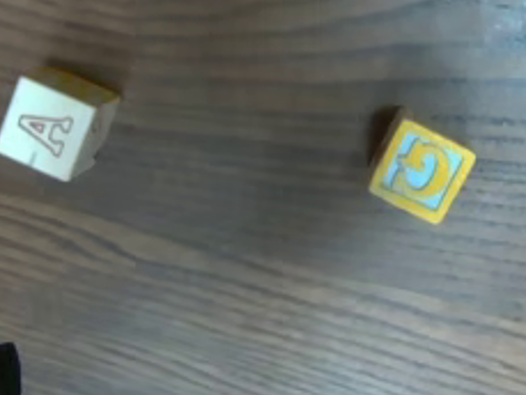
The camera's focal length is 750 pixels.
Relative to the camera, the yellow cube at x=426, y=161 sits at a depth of 265 mm.
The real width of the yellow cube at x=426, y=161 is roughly 30 mm.
